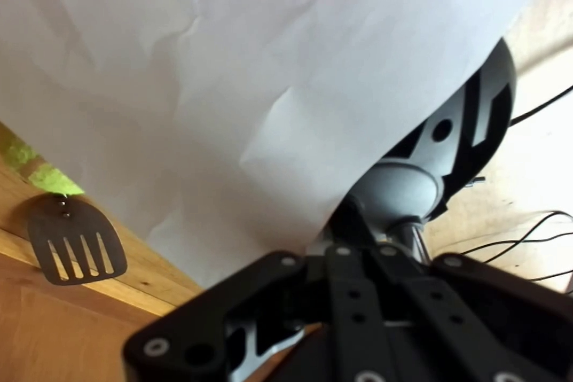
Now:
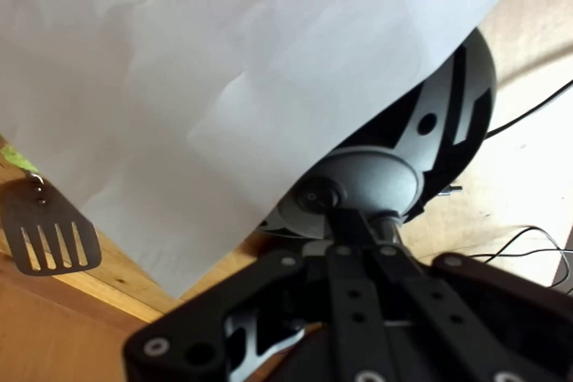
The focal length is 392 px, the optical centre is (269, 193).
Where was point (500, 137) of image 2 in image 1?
[525, 124]
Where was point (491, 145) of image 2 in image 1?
[515, 132]
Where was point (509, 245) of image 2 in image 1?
[533, 230]
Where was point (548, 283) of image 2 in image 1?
[570, 268]
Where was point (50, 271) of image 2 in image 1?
[78, 280]
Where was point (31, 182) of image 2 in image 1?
[54, 197]
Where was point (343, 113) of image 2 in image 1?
[371, 127]
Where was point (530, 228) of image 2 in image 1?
[555, 213]
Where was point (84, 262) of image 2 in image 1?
[110, 270]
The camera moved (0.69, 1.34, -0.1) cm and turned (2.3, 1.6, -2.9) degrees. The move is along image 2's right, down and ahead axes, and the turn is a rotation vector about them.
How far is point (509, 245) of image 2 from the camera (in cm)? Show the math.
Same point in image 1: (533, 230)
Lens distortion: small
Without the rotation = (533, 230) rotated by (-2.3, -1.6, 2.9) degrees = (516, 258)
Shift in y = 258 - 245 = 13 px
Pixels from centre = 258 - 193 = 65 px
Depth = (focal length * move down - pixels from centre * move ahead) / shift = (392 * 1.34 - 65 * (-0.1)) / 13 = (525.28 - (-6.5)) / 13 = 531.78 / 13 = 40.9 cm
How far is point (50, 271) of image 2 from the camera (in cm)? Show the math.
Same point in image 1: (78, 280)
Lens distortion: small
Without the rotation = (78, 280) rotated by (-2.3, -1.6, 2.9) degrees = (58, 288)
Shift in y = 288 - 271 = 17 px
Pixels from centre = 288 - 193 = 95 px
Depth = (focal length * move down - pixels from centre * move ahead) / shift = (392 * 1.34 - 95 * (-0.1)) / 17 = (525.28 - (-9.5)) / 17 = 534.78 / 17 = 31.5 cm
